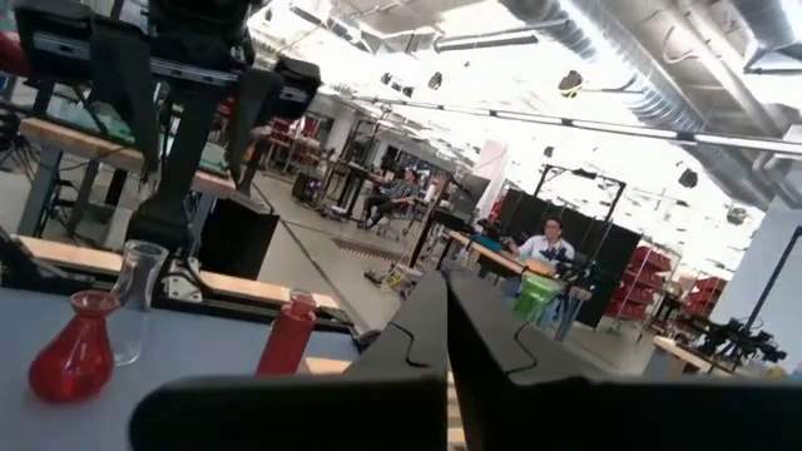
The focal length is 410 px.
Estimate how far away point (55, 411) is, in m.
0.39
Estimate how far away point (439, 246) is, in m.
4.74
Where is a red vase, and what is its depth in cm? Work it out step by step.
Pixel: (73, 363)
Edge pixels: (58, 336), (112, 368)
Size in the image = √((112 - 58)² + (368 - 336)²) = 63 px
Real size ≈ 6.1 cm
Depth = focal length × real size / size in the image = 410 × 6.1 / 63 = 39.7 cm
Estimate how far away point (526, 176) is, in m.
5.20
